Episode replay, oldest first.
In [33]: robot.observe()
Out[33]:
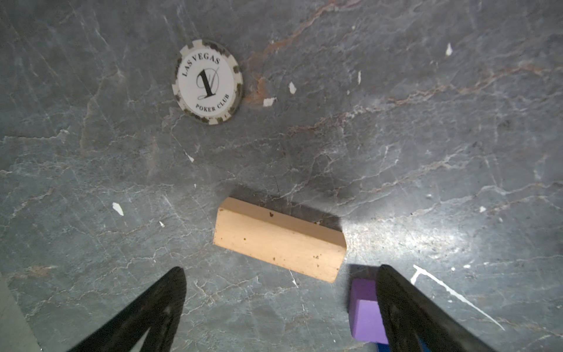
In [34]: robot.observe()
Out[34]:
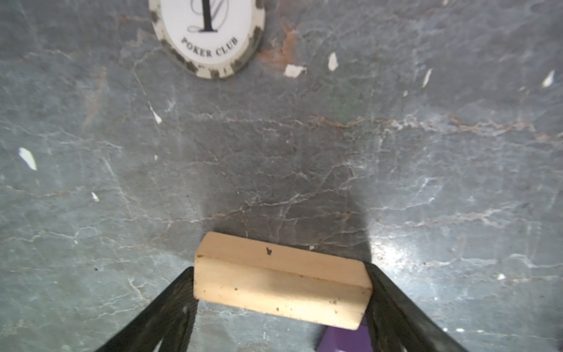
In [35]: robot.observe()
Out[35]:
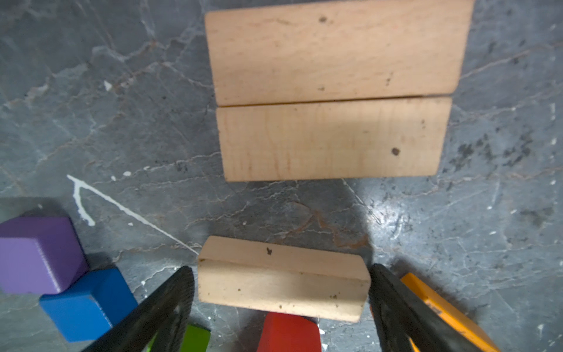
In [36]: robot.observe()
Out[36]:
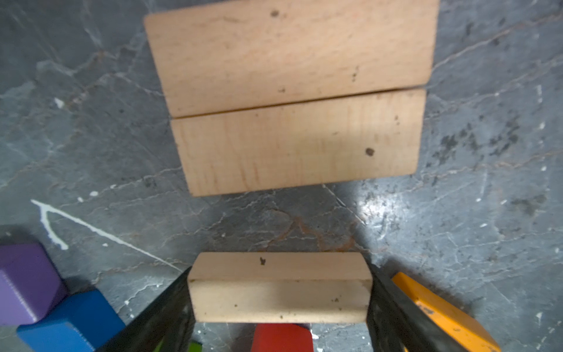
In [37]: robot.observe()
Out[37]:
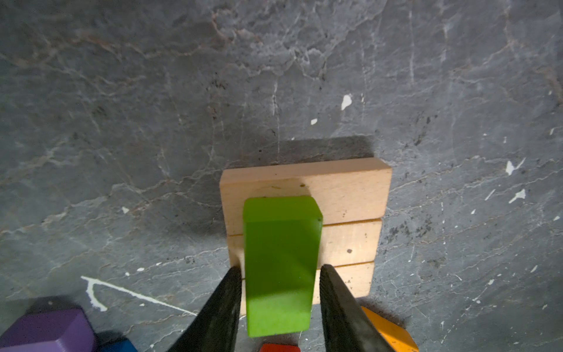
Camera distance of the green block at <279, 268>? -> about 0.078 m
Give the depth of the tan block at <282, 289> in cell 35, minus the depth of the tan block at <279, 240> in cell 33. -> -0.026 m
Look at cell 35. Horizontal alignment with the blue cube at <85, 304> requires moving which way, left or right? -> left
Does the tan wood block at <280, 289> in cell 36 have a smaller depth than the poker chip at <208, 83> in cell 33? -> yes
